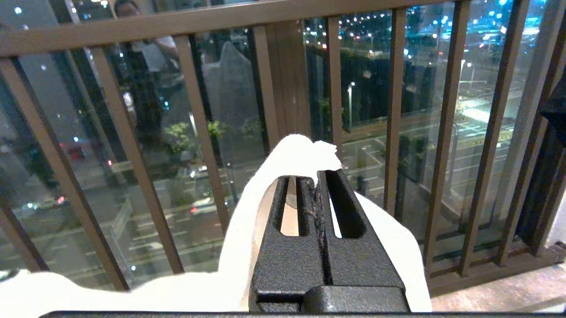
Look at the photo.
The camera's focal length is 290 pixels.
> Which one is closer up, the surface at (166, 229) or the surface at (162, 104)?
The surface at (162, 104).
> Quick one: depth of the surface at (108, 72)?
About 17.9 inches.
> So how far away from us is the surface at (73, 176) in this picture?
About 20.4 inches.
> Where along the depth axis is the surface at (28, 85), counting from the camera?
About 17.3 inches.
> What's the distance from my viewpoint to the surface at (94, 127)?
About 19.3 inches.
